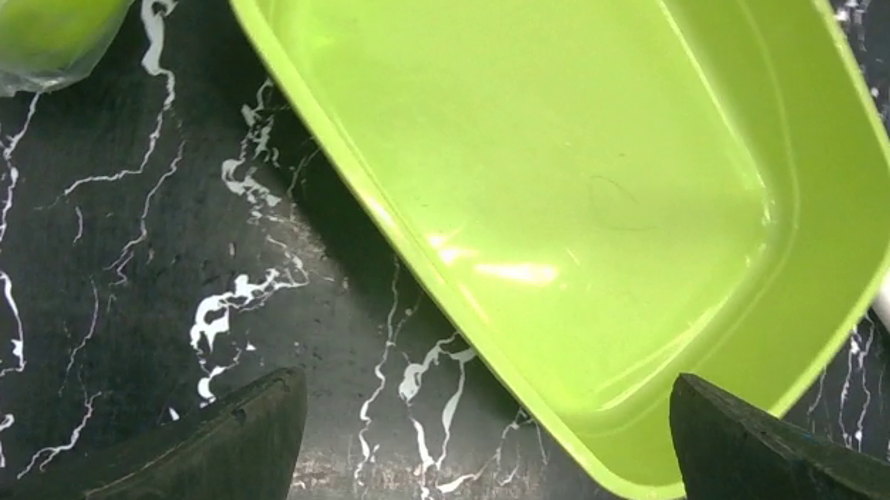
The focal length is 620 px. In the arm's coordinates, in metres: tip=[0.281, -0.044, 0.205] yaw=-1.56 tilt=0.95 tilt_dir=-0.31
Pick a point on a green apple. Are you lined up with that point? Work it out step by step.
Green apple: at (64, 2)
Going straight down, the gripper lands at: (345, 347)
Gap right in the image ≈ -0.108 m
Gap up in the image ≈ 0.119 m
Image right, in the arm's axes = (cos(yaw), sin(yaw)) = (cos(-1.56), sin(-1.56)) = (0.011, -1.000)
Image up, in the arm's axes = (-sin(yaw), cos(yaw)) = (1.000, 0.011)
Move = gap right * image right + gap up * image up = -0.108 * (0.011, -1.000) + 0.119 * (1.000, 0.011) = (0.118, 0.109) m
Target = tip + move = (0.281, -0.044) + (0.118, 0.109) = (0.399, 0.065) m
Distance to move = sqrt(0.118^2 + 0.109^2) = 0.161 m
Lined up (within 0.02 m)? 0.161 >= 0.02, so no
